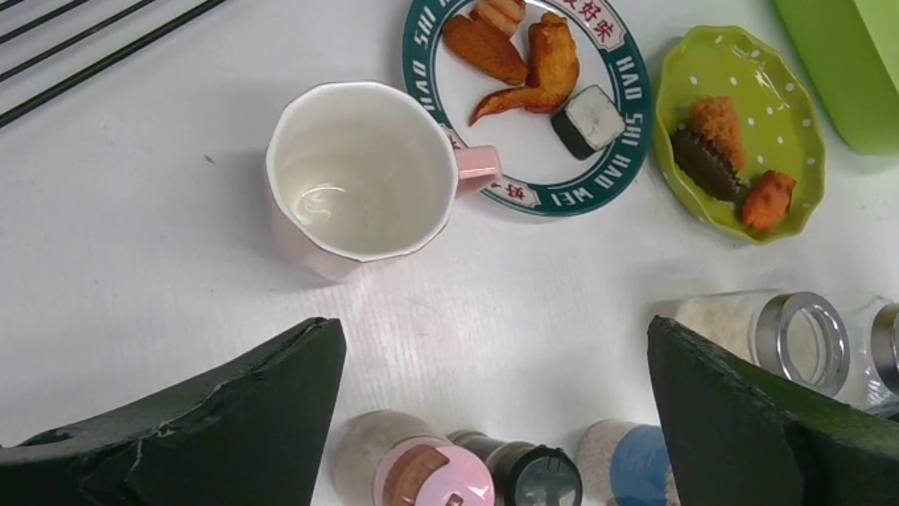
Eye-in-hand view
Q1. which one's farther from the fingertips, the green-rimmed plate near (551,182) or the pink mug?
A1. The green-rimmed plate

Q2. Against the green-rimmed plate near (551,182), is the jar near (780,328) positioned right or left in this shot?
A2. Right

Q3. Which way in the image, up or down, should the robot move the pink mug to put it at the jar?
A3. Down

